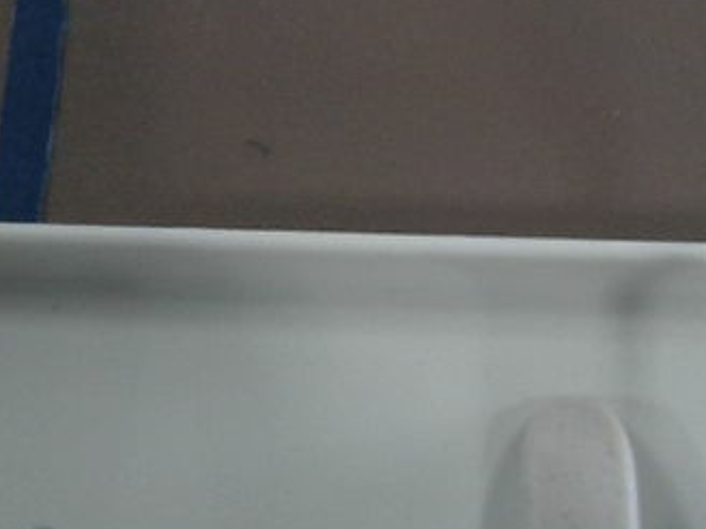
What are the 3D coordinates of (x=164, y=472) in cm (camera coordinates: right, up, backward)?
(-3.0, -3.4, -16.9)

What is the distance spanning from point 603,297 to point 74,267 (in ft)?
0.283

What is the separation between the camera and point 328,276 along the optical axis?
0.165 m

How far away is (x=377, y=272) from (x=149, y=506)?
0.175 feet

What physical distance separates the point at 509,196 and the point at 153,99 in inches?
2.49

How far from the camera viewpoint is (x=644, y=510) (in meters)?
0.158

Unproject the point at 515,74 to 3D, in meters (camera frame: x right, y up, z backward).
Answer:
(0.028, 0.033, -0.169)

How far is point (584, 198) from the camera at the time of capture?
0.166 m

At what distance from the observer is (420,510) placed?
0.163 m

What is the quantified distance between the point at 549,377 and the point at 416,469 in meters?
0.027

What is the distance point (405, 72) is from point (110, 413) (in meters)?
0.075

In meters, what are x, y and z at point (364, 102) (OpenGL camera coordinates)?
(0.002, 0.028, -0.172)

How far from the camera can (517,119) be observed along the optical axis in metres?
0.169

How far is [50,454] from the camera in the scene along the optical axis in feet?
0.561

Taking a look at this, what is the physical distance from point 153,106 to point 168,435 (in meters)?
0.056

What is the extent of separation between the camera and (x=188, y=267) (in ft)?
0.546

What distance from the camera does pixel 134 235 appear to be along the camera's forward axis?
6.45 inches

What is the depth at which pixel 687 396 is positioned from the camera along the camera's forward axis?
15.9 cm
